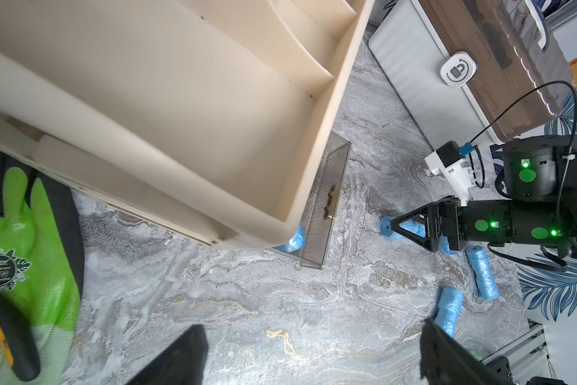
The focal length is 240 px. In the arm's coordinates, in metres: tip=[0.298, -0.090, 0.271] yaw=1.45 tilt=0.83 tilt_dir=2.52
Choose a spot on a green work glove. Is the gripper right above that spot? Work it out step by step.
Green work glove: pixel (46, 301)
Going straight down, the gripper lands at: (225, 286)
Offset right in the picture: about -0.169 m
Offset up in the picture: about -0.005 m
Picture right, in the arm's axes = (cos(yaw), sin(yaw)) = (cos(1.45), sin(1.45)) = (0.121, 0.993)
Picture up, in the arm's axes = (-sin(yaw), cos(yaw)) = (-0.993, 0.121)
Move = offset right * picture right + offset up * picture up = -0.169 * (0.121, 0.993) + (-0.005) * (-0.993, 0.121) = (-0.015, -0.168) m
Goal = tip + move = (0.298, -0.090) + (-0.015, -0.168) = (0.283, -0.258) m
Distance to move = sqrt((-0.015)^2 + (-0.168)^2) = 0.169 m
Lined up (within 0.02 m)? 0.169 >= 0.02, so no
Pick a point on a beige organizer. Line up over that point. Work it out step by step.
Beige organizer: pixel (189, 95)
Going straight down, the gripper lands at: (225, 286)
Offset right in the picture: about -0.056 m
Offset up in the picture: about 0.112 m
Picture right, in the arm's axes = (cos(yaw), sin(yaw)) = (cos(1.45), sin(1.45)) = (0.121, 0.993)
Picture up, in the arm's axes = (-sin(yaw), cos(yaw)) = (-0.993, 0.121)
Move = offset right * picture right + offset up * picture up = -0.056 * (0.121, 0.993) + 0.112 * (-0.993, 0.121) = (-0.118, -0.042) m
Goal = tip + move = (0.298, -0.090) + (-0.118, -0.042) = (0.180, -0.132) m
Distance to move = sqrt((-0.118)^2 + (-0.042)^2) = 0.125 m
Lined up to begin with (within 0.02 m)? 0.125 >= 0.02, so no
